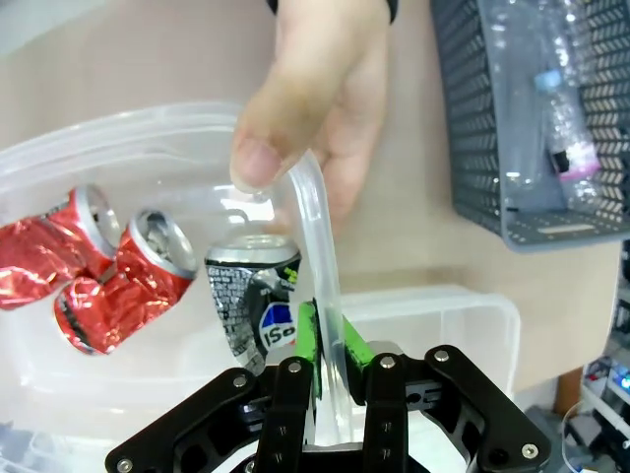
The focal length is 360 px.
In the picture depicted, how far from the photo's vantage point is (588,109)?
1.110ft

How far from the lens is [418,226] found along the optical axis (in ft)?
1.241

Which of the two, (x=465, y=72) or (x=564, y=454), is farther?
(x=564, y=454)

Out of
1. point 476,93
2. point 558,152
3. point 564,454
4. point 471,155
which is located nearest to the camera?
point 476,93

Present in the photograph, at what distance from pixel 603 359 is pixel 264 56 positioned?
2061mm

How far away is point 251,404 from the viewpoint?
0.316 ft

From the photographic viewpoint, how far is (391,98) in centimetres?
34.8

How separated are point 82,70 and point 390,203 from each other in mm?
395

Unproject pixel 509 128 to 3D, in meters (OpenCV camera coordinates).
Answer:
(0.222, -0.132, 0.354)

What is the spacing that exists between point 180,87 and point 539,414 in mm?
1991

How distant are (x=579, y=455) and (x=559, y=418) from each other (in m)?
0.293

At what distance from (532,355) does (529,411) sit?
1467mm

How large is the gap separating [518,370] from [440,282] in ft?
0.644

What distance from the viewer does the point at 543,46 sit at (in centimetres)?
33.3

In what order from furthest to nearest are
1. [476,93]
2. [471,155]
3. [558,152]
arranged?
[558,152], [471,155], [476,93]

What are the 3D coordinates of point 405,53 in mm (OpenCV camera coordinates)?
(96, -203, 339)

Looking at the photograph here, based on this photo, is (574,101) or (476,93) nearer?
(476,93)

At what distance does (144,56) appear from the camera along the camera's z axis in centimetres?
32.8

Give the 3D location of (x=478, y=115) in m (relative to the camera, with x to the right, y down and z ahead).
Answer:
(0.140, -0.109, 0.272)

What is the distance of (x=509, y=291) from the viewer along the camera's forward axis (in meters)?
0.398

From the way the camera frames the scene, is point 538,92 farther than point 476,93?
Yes

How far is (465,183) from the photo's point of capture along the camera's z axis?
334mm

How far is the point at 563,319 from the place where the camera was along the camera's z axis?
41.3 centimetres
